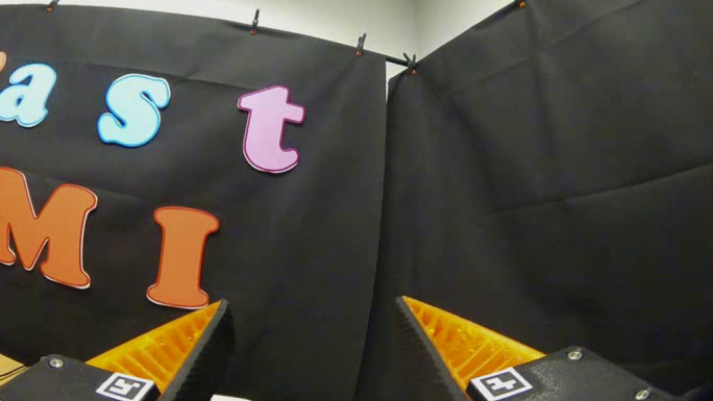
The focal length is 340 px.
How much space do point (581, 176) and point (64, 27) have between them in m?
1.559

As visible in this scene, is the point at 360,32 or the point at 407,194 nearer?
the point at 407,194

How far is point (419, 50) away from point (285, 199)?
1701mm

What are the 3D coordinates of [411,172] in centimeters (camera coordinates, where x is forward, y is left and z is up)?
(103.9, -17.4, 9.7)

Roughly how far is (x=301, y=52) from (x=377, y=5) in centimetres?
134.3

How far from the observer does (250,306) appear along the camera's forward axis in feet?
2.755

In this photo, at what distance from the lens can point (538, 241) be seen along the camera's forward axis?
626mm

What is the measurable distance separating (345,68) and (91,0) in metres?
1.652

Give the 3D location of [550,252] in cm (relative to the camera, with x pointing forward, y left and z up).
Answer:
(59.1, -39.6, -13.2)

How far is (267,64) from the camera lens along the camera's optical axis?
3.168ft

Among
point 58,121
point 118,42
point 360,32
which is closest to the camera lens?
point 58,121

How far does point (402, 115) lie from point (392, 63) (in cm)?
29.4

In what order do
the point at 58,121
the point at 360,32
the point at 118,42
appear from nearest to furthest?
the point at 58,121 < the point at 118,42 < the point at 360,32

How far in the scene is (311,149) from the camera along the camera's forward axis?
982 mm

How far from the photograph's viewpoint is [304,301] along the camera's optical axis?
2.938ft

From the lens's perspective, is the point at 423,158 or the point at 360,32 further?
the point at 360,32

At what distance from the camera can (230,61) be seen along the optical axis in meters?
0.908

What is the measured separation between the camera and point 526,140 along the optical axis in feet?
2.253

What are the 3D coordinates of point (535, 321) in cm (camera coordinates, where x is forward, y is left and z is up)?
(58.0, -37.3, -29.2)

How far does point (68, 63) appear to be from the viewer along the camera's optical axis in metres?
0.657

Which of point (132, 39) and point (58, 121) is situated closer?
point (58, 121)

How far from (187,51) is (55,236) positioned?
0.750 metres

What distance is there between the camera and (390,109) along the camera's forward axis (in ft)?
3.786
